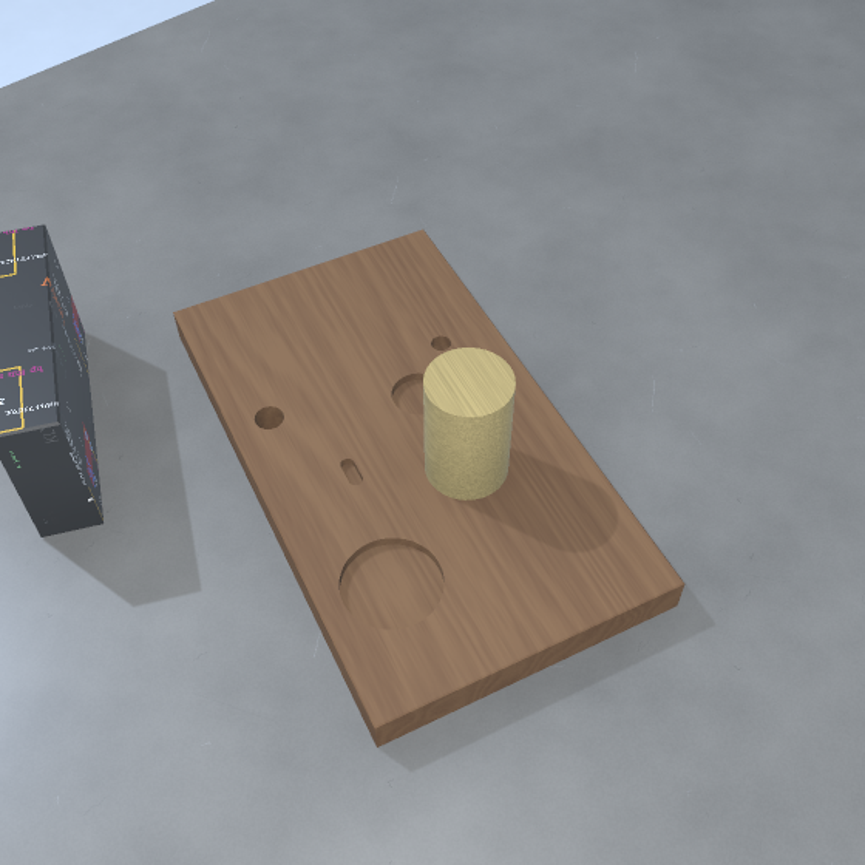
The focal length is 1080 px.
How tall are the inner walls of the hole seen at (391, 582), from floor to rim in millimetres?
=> 4mm
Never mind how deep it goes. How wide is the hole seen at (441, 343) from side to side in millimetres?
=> 8mm
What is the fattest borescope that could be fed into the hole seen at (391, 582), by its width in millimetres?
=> 34mm
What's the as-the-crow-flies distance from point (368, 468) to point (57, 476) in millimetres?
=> 103mm
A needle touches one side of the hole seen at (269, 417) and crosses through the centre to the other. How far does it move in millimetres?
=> 11mm
